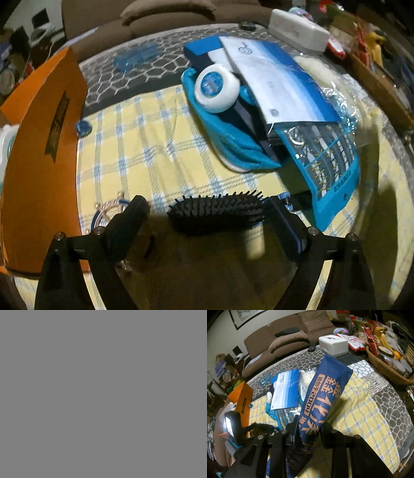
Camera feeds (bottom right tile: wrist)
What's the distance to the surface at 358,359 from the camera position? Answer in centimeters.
~32.9 cm.
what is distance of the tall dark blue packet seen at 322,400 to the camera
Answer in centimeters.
~9.0 cm.
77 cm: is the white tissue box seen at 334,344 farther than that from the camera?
No.
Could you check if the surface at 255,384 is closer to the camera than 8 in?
No.
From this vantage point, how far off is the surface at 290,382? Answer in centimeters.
~27.3 cm.
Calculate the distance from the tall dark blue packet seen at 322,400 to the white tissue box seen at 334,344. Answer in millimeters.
~359 mm.
